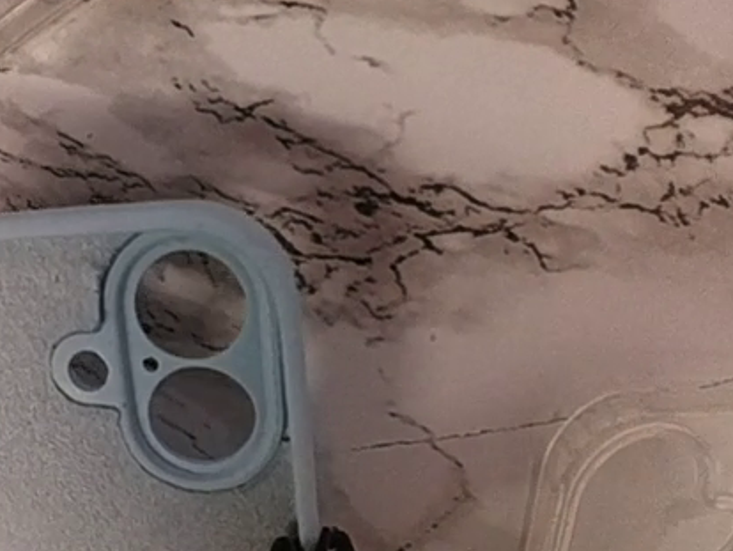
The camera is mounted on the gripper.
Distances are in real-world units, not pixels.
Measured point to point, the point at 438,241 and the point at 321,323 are 2.3 cm apart.
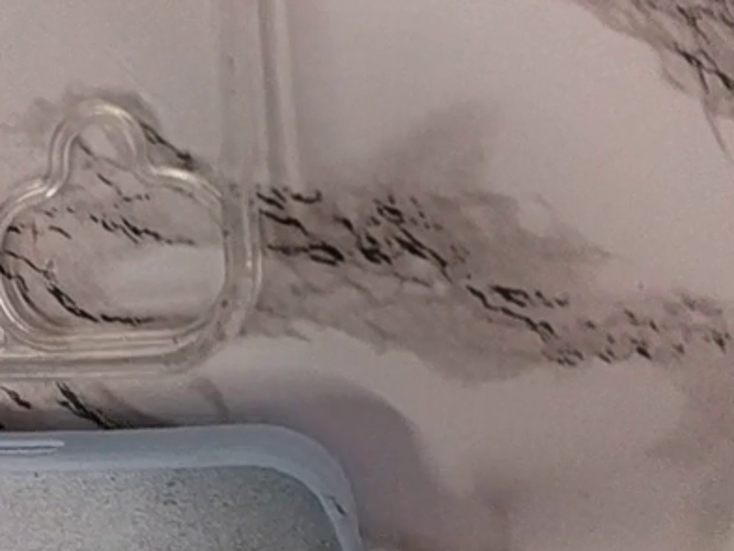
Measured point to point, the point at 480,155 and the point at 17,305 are 7.7 cm apart.
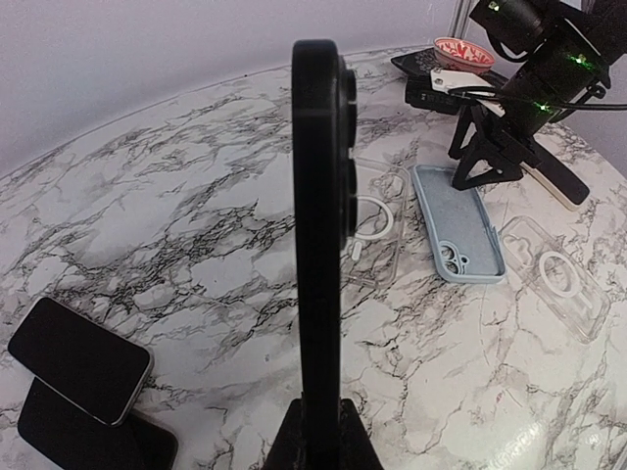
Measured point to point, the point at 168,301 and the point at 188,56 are 40.6 cm apart.
